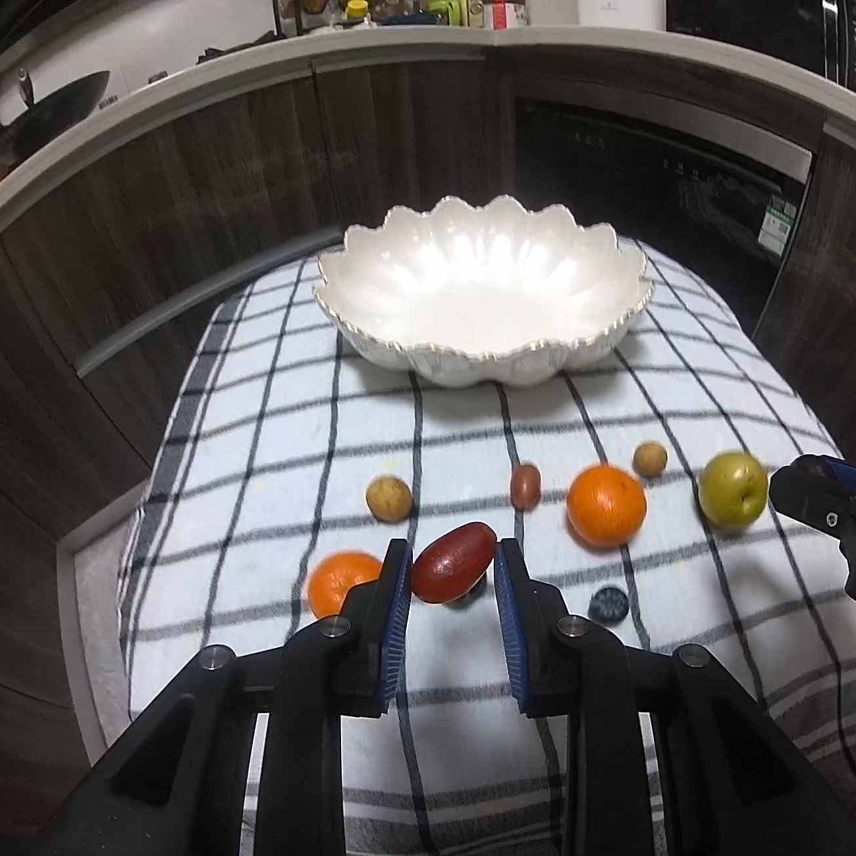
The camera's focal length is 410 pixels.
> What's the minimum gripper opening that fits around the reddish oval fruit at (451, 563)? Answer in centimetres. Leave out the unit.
1.7
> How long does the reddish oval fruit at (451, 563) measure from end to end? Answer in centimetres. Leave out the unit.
3.1
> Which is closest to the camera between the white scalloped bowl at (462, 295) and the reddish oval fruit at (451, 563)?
reddish oval fruit
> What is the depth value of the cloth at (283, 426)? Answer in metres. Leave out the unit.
0.286
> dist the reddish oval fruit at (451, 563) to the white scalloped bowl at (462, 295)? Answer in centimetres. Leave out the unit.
31.9
